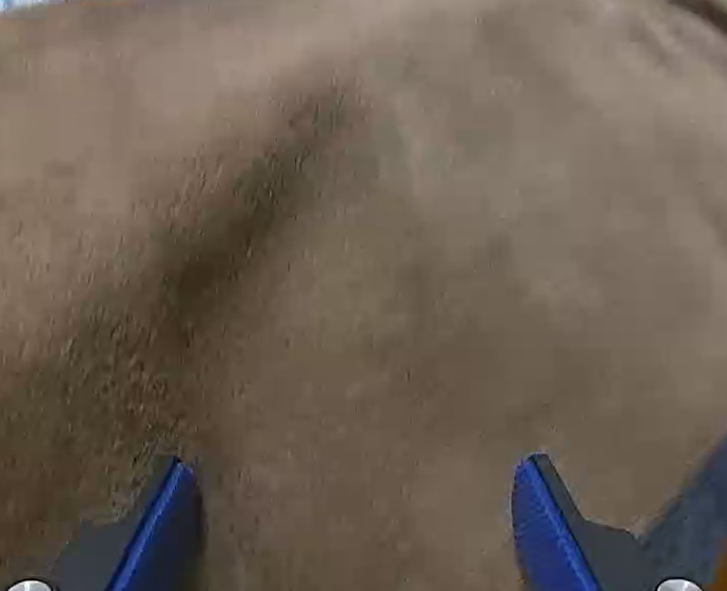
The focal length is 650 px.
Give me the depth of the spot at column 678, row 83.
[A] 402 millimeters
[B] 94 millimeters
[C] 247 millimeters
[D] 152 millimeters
[C] 247 millimeters
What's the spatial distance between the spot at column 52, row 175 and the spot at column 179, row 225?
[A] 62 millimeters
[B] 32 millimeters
[B] 32 millimeters
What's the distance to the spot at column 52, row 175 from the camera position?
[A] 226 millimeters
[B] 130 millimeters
[B] 130 millimeters
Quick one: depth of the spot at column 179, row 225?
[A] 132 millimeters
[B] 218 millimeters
[A] 132 millimeters
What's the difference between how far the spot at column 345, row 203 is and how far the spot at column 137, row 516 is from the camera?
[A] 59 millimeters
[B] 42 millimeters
[A] 59 millimeters
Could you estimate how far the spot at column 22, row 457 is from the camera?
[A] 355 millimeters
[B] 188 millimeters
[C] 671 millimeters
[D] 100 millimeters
[D] 100 millimeters
